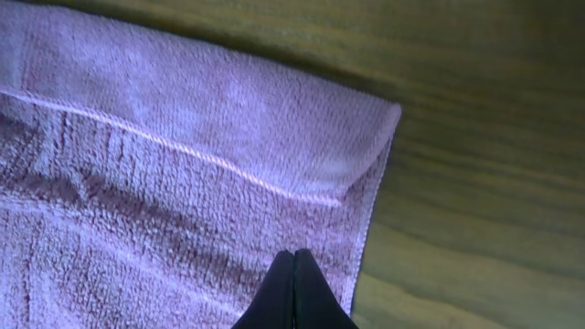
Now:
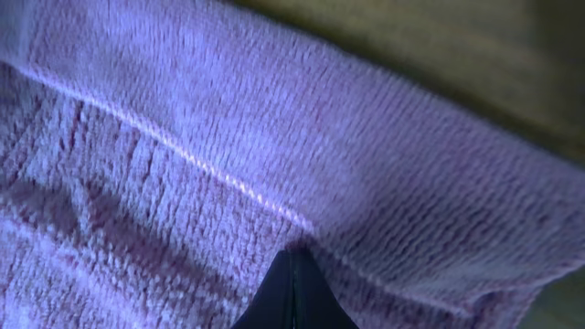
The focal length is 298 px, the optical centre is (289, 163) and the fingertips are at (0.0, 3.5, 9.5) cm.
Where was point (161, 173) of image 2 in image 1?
[131, 152]
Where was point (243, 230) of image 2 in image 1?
[194, 180]
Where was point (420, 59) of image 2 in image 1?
[279, 44]
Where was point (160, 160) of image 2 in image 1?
[128, 143]
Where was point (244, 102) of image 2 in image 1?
[173, 91]
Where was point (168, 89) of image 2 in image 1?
[125, 92]
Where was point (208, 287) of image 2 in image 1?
[175, 223]
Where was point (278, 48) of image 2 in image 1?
[188, 53]
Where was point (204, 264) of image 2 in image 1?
[170, 209]
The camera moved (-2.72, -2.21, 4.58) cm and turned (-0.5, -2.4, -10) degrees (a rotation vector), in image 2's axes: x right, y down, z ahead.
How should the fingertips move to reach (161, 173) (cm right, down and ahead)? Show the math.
In image 1: (131, 152)
Lens distortion: small
With the camera's turn undone = (131, 152) rotated by (0.5, 2.4, 10) degrees = (151, 124)
Shift in y = 124 - 173 = -49 px
Pixels from centre = 124 - 163 = -39 px
Depth = (focal length * move down - pixels from centre * move ahead) / shift = (298 * (-2.21) - (-39) * 4.58) / (-49) = (-658.58 - (-178.62)) / (-49) = -479.96 / (-49) = 9.8 cm
Right of the camera = (x - centre x) * depth / focal length = (161 - 289) * 9.8 / 298 = -4.2 cm
Down from the camera = (y - centre y) * depth / focal length = (173 - 163) * 9.8 / 298 = 0.3 cm
Offset = (right, down, depth) - fingertips = (-4.2, 0.3, 9.8) - (0.0, 3.5, 9.5) = (-4.2, -3.2, 0.3) cm
Between the fingers? no
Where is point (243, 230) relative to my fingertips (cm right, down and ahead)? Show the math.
In image 1: (194, 180)
Lens distortion: small
With the camera's turn undone = (194, 180) rotated by (0.5, 2.4, 10) degrees = (206, 162)
Shift in y = 162 - 230 = -68 px
Pixels from centre = 162 - 163 = -1 px
Depth = (focal length * move down - pixels from centre * move ahead) / shift = (298 * (-2.21) - (-1) * 4.58) / (-68) = (-658.58 - (-4.58)) / (-68) = -654 / (-68) = 9.6 cm
Right of the camera = (x - centre x) * depth / focal length = (243 - 289) * 9.6 / 298 = -1.5 cm
Down from the camera = (y - centre y) * depth / focal length = (230 - 163) * 9.6 / 298 = 2.2 cm
Offset = (right, down, depth) - fingertips = (-1.5, 2.2, 9.6) - (0.0, 3.5, 9.5) = (-1.5, -1.3, 0.1) cm
Between the fingers? maybe
